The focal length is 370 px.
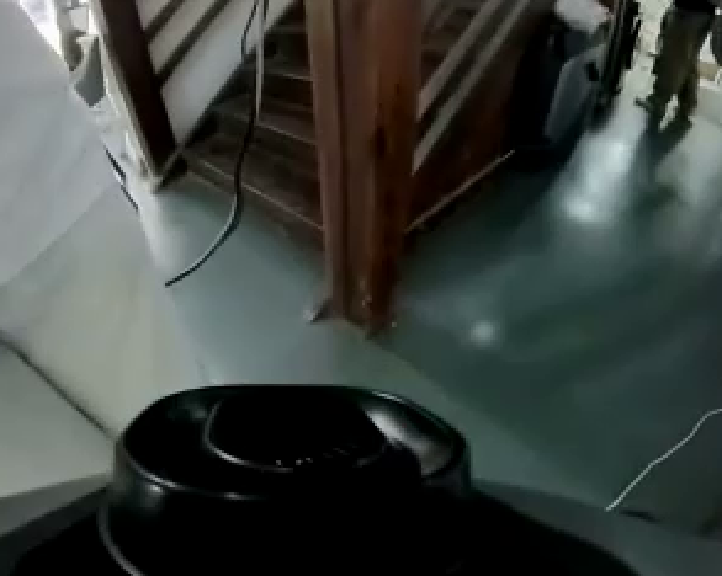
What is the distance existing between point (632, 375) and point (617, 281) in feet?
1.32

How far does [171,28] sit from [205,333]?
1.46m

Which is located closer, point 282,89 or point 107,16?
point 107,16

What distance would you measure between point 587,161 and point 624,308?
1038 mm

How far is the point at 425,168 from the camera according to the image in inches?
48.44

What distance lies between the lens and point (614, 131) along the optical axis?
2140 mm

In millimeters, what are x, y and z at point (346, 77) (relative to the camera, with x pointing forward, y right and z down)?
(640, -18, -389)

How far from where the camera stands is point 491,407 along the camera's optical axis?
3.219 ft

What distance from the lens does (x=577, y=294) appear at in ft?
4.09

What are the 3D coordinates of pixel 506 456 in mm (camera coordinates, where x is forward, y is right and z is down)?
(890, 381, 424)

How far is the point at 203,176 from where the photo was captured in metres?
1.67

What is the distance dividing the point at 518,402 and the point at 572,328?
34.8cm

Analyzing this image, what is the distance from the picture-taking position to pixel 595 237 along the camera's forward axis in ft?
4.75

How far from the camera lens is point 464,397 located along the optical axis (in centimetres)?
100.2

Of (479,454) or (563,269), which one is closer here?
(479,454)

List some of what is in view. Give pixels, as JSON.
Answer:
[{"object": "hair dryer", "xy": [284, 481]}]

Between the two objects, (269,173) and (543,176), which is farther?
(543,176)

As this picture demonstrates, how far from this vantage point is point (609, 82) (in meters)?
2.48
